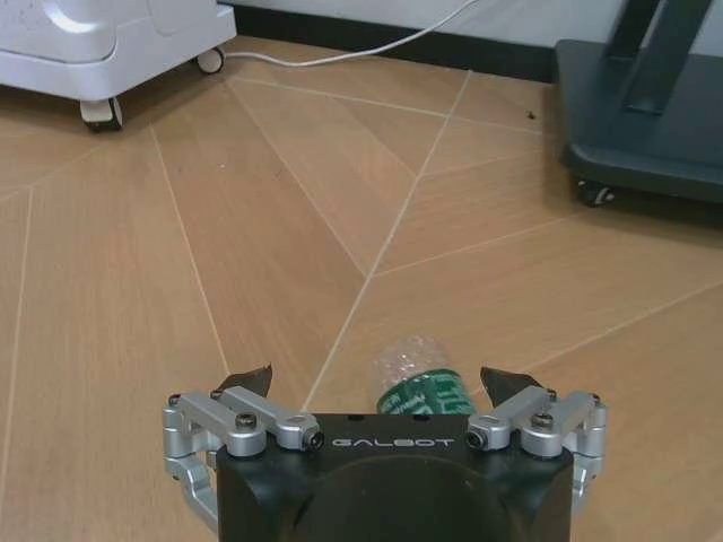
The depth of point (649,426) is 12 inches.
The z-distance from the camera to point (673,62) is 18 inches.
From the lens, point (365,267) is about 16 inches away.
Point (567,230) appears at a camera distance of 19 inches.
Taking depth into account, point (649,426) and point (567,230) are 9 inches apart.
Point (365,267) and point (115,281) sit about 9 inches from each other.
